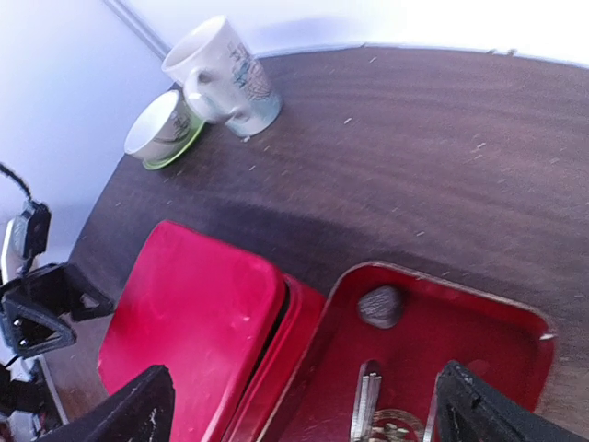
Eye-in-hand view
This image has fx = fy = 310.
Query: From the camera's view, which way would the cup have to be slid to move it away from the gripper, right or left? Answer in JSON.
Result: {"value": "left"}
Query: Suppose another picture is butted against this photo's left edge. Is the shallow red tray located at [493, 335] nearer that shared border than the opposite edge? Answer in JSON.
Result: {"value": "no"}
